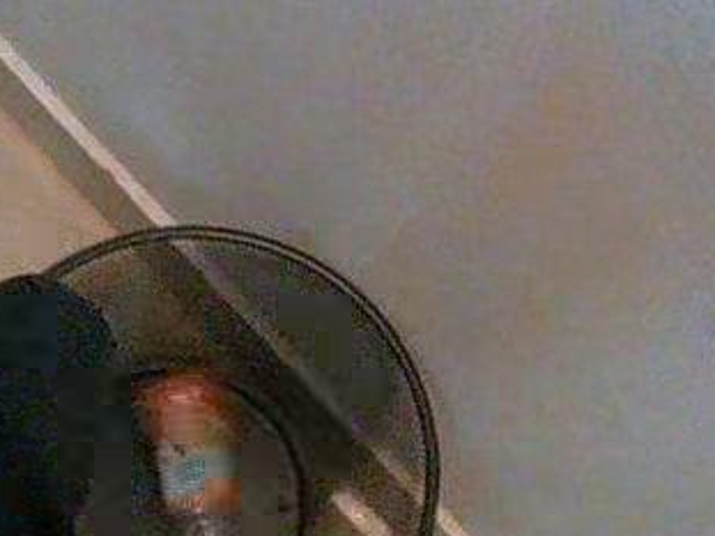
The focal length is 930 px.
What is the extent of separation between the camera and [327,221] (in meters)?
0.524

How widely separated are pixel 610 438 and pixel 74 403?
41.6 centimetres

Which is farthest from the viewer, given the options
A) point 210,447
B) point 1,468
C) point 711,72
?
point 210,447

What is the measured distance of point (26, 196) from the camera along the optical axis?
0.787m

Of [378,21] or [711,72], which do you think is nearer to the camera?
[711,72]

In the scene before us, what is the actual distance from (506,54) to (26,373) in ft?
0.956

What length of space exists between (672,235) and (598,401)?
133 millimetres

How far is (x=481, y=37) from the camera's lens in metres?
0.351

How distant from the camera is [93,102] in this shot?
675 millimetres

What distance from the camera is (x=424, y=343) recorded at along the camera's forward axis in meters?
0.531

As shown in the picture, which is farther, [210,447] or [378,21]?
[210,447]

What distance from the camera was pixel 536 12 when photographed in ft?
1.059

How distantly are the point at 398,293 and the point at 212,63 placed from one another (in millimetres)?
164

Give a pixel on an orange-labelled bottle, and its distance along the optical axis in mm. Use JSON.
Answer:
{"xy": [194, 442], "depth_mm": 724}

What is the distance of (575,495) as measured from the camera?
1.738ft

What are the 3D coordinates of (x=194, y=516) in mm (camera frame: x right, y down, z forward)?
(-123, 188, 704)

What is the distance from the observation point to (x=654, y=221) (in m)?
0.349

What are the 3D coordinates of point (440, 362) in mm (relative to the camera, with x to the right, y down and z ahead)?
(47, 54, 534)
